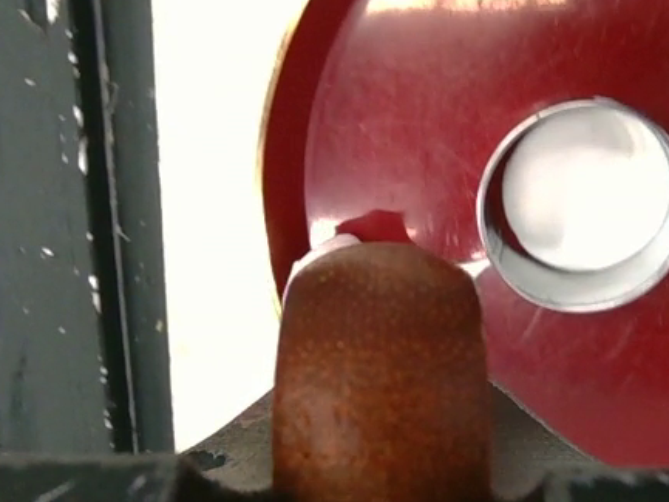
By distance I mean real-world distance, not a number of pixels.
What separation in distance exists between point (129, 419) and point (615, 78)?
0.277 meters

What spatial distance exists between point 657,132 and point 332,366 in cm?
20.0

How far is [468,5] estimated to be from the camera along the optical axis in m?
0.234

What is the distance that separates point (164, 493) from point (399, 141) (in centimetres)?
23.2

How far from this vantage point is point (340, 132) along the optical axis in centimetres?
26.2

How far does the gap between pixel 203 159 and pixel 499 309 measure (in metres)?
0.138

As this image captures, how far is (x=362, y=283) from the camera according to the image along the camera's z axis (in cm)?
7.1

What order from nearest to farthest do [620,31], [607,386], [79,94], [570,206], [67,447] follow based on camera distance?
1. [620,31]
2. [570,206]
3. [607,386]
4. [79,94]
5. [67,447]

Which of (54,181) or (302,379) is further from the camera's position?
(54,181)

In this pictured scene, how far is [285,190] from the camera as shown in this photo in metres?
0.266

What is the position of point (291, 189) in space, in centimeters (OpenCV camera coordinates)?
(-1.6, -2.5, 26.8)

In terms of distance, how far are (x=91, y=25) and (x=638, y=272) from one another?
24.1cm

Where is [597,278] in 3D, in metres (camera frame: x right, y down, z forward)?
(0.101, 0.011, 0.246)

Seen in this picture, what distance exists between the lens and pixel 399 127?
25.5 cm

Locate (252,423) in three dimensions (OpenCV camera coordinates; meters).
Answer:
(-0.010, 0.021, 0.085)

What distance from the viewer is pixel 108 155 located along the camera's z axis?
0.993 ft

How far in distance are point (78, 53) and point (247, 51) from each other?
0.076 m

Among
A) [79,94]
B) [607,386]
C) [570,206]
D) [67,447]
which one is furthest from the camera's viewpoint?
[67,447]

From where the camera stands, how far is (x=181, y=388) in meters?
0.330

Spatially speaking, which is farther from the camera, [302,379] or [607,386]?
[607,386]

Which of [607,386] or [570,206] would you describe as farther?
[607,386]

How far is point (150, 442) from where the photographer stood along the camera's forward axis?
13.74 inches

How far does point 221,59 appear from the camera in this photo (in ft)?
0.892
